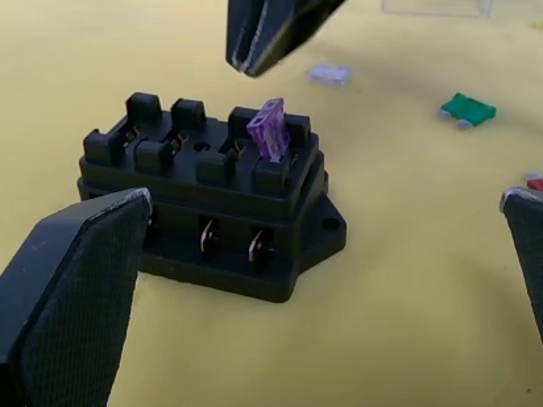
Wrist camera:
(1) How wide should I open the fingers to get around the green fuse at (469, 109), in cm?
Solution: The physical width of the green fuse at (469, 109) comes out to 1.8 cm.
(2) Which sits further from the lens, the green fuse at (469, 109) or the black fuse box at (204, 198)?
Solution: Looking at the black fuse box at (204, 198) and the green fuse at (469, 109), the one further back is the green fuse.
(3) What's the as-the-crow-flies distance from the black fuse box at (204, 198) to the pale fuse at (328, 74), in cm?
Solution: A string stretched from the black fuse box at (204, 198) to the pale fuse at (328, 74) would measure 12.3 cm.
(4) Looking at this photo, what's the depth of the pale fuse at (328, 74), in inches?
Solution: The pale fuse at (328, 74) has a depth from the camera of 9.5 in.
